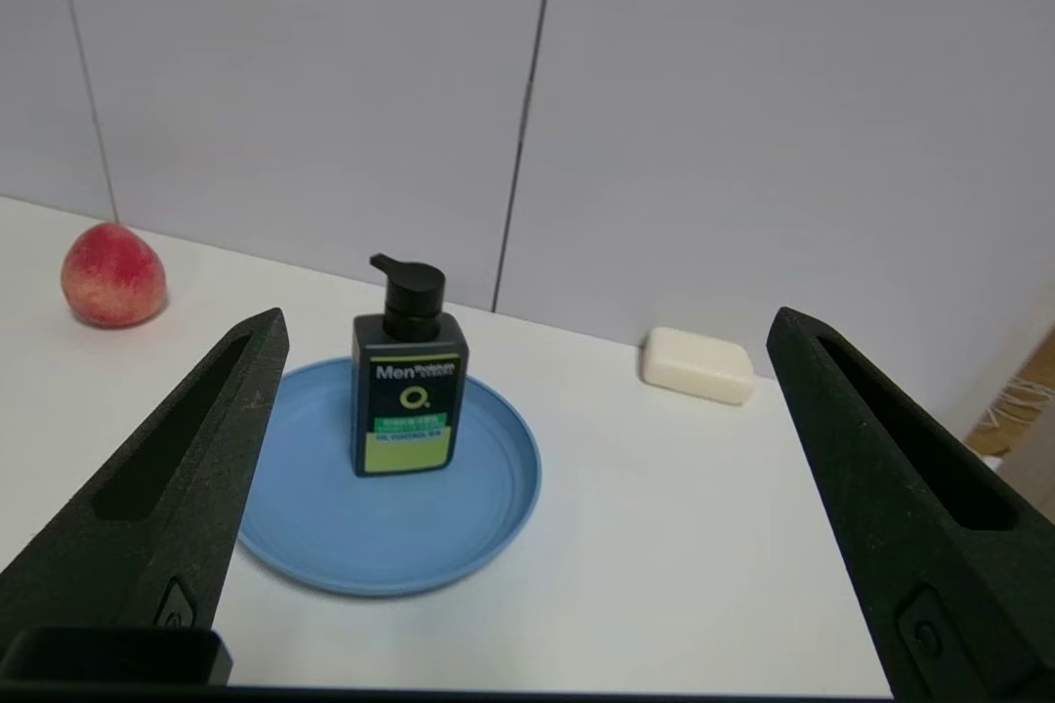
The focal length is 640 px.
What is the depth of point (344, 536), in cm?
36.6
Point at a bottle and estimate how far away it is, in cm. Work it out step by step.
Position in the image: (411, 352)
Opposite edges: (353, 365), (466, 365)
Span in the image = 466 - 353 = 113 px
Actual span ≈ 6.4 cm
Depth = focal length · actual span / span in the image = 640 · 6.4 / 113 = 36.2 cm
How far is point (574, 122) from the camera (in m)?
0.492
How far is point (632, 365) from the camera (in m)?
0.560
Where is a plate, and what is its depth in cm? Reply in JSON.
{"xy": [376, 535], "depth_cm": 37.0}
